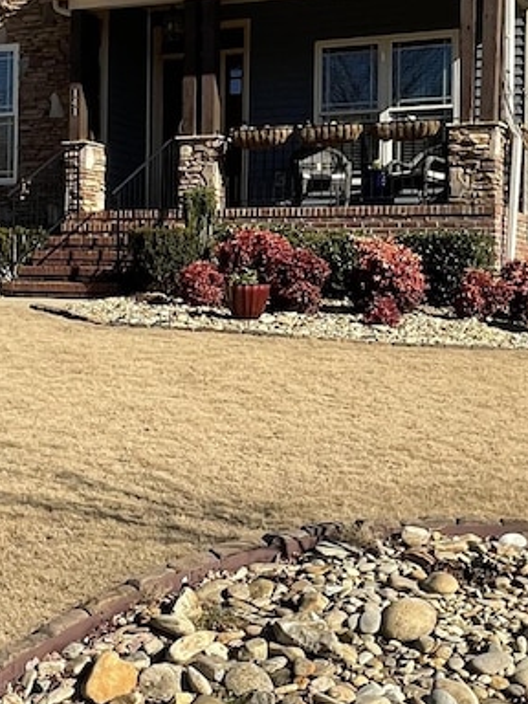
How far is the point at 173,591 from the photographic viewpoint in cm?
408

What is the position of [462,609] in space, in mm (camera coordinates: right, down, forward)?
(702, 908, 4002)

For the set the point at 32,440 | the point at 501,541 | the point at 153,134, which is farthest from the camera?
the point at 153,134

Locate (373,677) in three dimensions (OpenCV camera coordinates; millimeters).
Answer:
(336, 1007, 3512)

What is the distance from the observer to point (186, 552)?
452cm

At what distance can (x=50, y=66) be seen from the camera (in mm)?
15203

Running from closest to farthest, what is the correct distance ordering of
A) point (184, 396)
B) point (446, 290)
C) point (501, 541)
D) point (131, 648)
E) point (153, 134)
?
point (131, 648)
point (501, 541)
point (184, 396)
point (446, 290)
point (153, 134)

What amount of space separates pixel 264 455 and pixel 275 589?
6.65ft

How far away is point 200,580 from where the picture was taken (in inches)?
166

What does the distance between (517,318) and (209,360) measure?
3.64m

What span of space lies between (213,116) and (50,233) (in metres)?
2.55

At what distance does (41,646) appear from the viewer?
3.53 m

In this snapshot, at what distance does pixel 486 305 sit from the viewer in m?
10.9

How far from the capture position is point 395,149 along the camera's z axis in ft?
43.8

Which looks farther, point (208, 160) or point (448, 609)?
point (208, 160)

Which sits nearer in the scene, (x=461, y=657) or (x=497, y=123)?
(x=461, y=657)

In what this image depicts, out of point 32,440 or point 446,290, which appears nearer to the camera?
point 32,440

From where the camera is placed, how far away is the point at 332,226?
12.3 meters

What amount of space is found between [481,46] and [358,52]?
2.37 metres

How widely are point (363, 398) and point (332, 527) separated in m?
2.98

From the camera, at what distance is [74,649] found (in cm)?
362

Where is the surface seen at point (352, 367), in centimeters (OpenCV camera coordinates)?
(70, 11, 871)

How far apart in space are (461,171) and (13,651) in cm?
975
